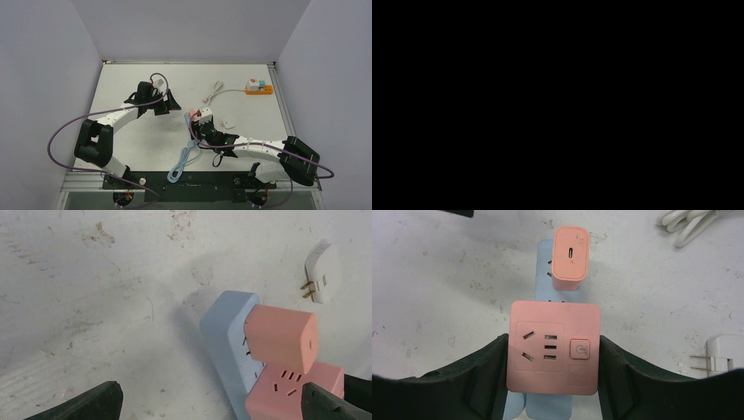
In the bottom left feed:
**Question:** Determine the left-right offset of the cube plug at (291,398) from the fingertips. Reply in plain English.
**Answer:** To line the gripper up with the cube plug at (291,398), it needs to move 0.056 metres to the right.

